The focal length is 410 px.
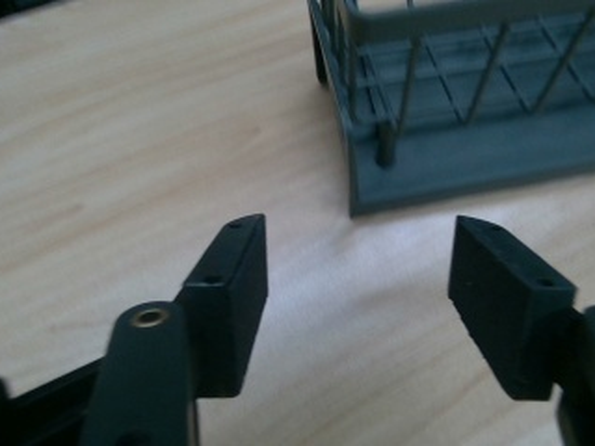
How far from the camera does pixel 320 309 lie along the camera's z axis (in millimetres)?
172

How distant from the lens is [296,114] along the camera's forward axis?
8.86 inches

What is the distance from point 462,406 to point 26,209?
223 millimetres

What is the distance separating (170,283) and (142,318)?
12.1cm

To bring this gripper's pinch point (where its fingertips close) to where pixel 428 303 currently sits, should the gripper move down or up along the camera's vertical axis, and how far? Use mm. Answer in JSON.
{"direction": "down", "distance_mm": 27}

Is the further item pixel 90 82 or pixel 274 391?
pixel 90 82

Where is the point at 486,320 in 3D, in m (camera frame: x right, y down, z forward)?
(0.040, 0.021, 0.083)

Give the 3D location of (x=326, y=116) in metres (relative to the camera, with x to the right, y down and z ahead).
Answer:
(0.016, -0.059, 0.222)

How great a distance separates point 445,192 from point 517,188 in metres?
0.04

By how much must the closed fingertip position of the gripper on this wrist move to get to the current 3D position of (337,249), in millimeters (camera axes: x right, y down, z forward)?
(2, 5, 72)

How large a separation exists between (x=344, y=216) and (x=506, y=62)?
0.11 m

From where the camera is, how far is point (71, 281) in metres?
0.19

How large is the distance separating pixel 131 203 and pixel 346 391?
13.8cm

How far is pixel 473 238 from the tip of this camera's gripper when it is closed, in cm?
3.4

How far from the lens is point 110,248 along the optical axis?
0.20m

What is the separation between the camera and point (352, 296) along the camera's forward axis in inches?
6.83

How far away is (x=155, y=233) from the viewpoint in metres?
0.20

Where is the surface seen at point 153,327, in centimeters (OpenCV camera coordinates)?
(-2.3, 1.7, 6.6)

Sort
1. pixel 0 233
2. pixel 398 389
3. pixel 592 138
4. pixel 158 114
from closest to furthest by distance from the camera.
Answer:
pixel 398 389, pixel 592 138, pixel 0 233, pixel 158 114

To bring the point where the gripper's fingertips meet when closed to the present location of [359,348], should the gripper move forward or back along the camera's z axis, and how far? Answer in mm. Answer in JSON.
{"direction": "forward", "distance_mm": 50}

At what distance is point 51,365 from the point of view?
174mm

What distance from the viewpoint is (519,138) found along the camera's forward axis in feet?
0.59

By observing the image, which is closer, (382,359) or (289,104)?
(382,359)

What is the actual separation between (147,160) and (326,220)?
0.336 feet

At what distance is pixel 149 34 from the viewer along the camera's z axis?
26.8cm

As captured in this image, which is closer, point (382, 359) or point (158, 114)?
point (382, 359)

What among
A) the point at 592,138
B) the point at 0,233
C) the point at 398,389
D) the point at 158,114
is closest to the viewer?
the point at 398,389
